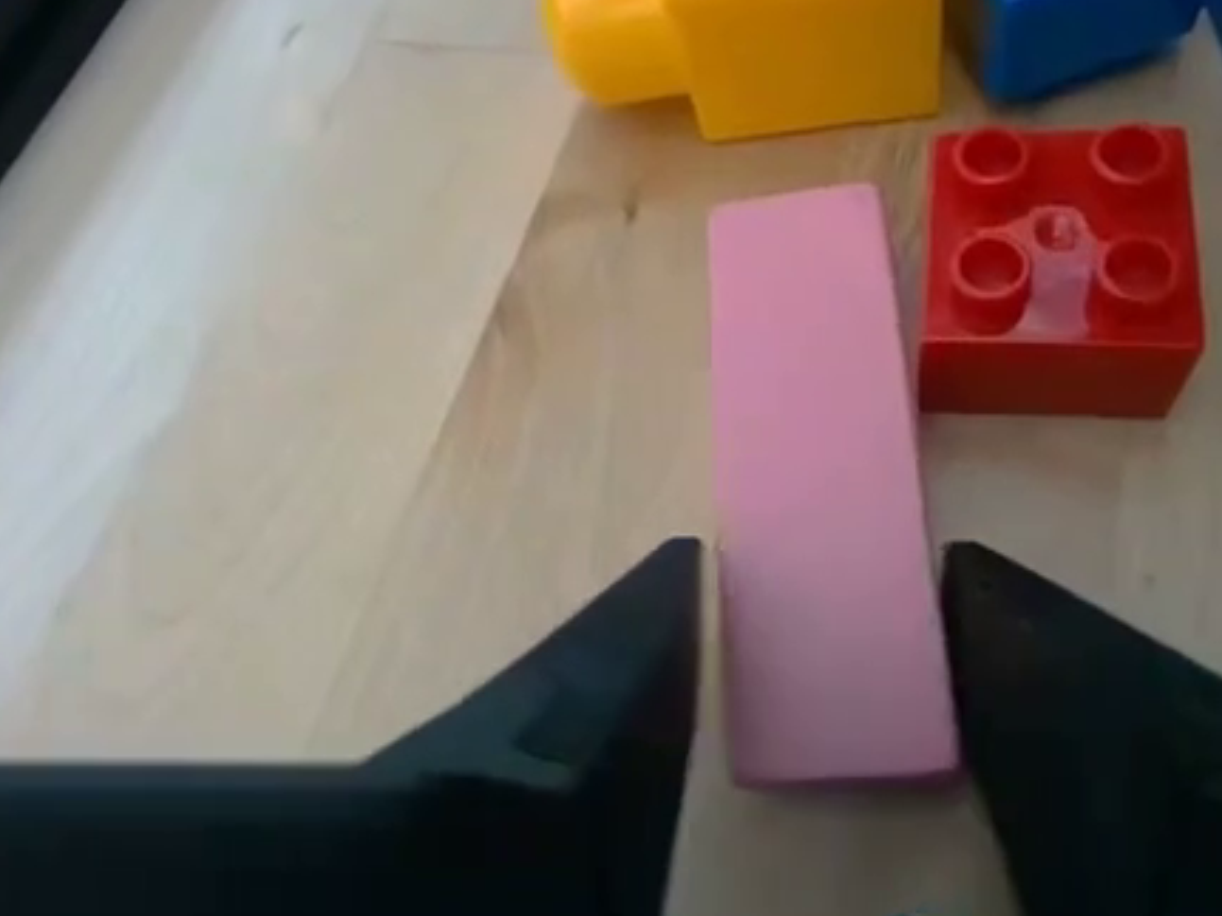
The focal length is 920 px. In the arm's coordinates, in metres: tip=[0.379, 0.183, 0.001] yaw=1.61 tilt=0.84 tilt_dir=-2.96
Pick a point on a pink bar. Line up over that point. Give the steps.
Pink bar: at (832, 619)
Where the gripper would land: (827, 595)
Error right in the image ≈ 0.001 m
Error up in the image ≈ -0.006 m
Image right, in the arm's axes = (cos(yaw), sin(yaw)) = (cos(1.61), sin(1.61)) = (-0.039, 0.999)
Image up, in the arm's axes = (-sin(yaw), cos(yaw)) = (-0.999, -0.039)
Move = error right * image right + error up * image up = 0.001 * (-0.039, 0.999) + (-0.006) * (-0.999, -0.039) = (0.006, 0.001) m
Goal = tip + move = (0.379, 0.183) + (0.006, 0.001) = (0.385, 0.184) m
Length of the move = sqrt(0.006^2 + 0.001^2) = 0.006 m
Already lined up (within 0.02 m)? 0.006 < 0.02, so yes
